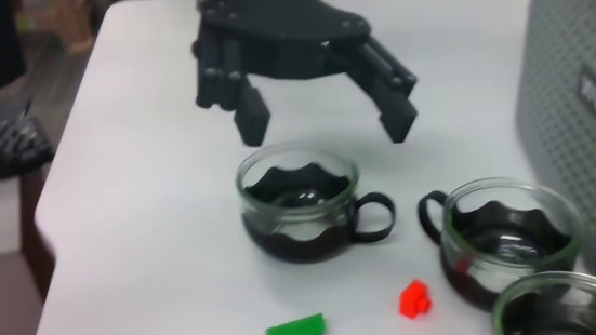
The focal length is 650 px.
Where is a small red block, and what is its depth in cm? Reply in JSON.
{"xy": [414, 302], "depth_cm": 36.0}
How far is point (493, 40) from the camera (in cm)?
65.0
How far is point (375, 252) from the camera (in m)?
0.410
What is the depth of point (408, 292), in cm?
36.3
